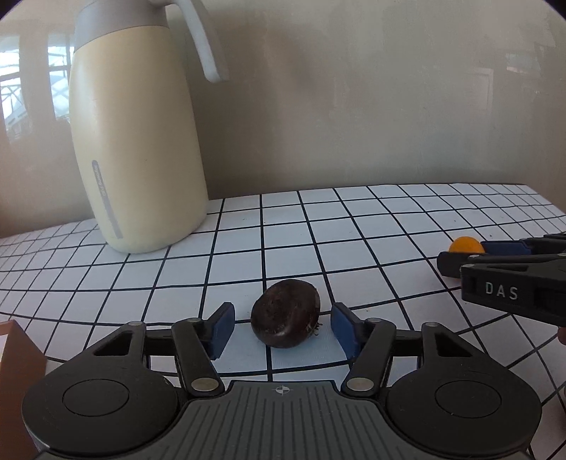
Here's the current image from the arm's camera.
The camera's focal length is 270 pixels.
Question: Which way in the image should the tall cream thermos jug be dragged so it ends up nearer the orange fruit at pixel (464, 245), right or left?
Answer: Right.

Question: Suppose the image is mirrored top-to-bottom; is the orange fruit at pixel (464, 245) then positioned higher in it than the tall cream thermos jug?
Answer: Yes.

Question: Spin the picture half a turn in its own plane. Which side of the tall cream thermos jug is the orange fruit at pixel (464, 245) on then, right or left?
Answer: Left.

Question: Reading the image line by line, starting at the top like a page of text, which of the tall cream thermos jug or the orange fruit at pixel (464, 245) comes later?
Answer: The orange fruit.

